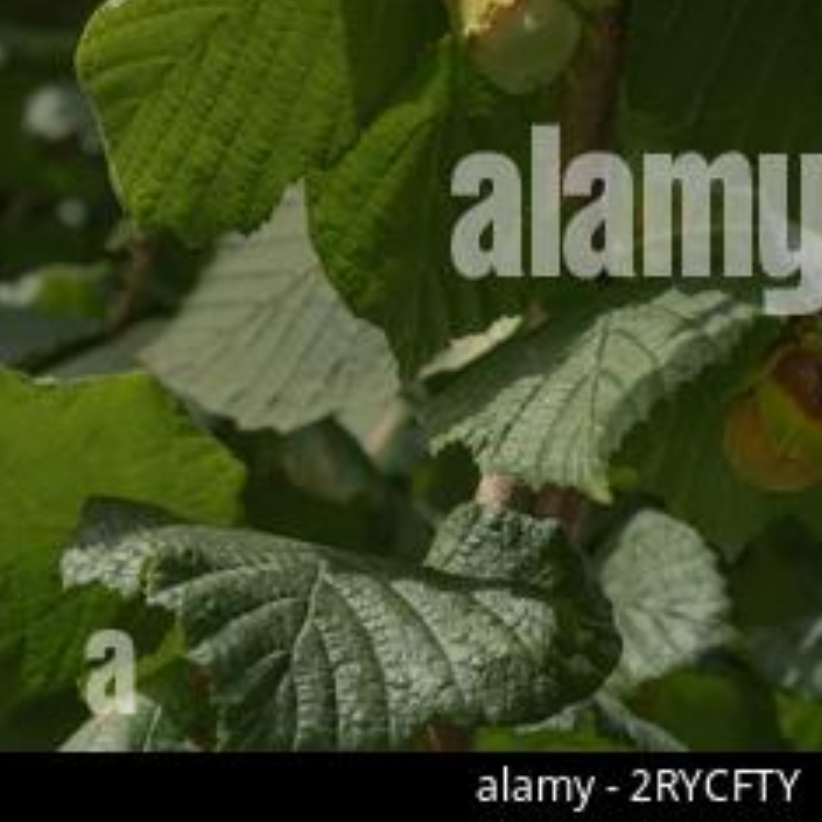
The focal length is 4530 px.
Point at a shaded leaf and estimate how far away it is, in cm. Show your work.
Location: (365, 624)
Edges: (71, 582), (617, 652)
Size in pixels = √((617 - 71)² + (652 - 582)²) = 550 px
True size ≈ 7.6 cm
Depth = focal length · true size / size in pixels = 4530 · 7.6 / 550 = 62.6 cm
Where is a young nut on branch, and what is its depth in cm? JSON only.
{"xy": [515, 12], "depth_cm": 64.9}
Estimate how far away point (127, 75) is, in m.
0.655
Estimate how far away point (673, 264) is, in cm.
66.2
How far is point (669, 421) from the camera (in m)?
0.689
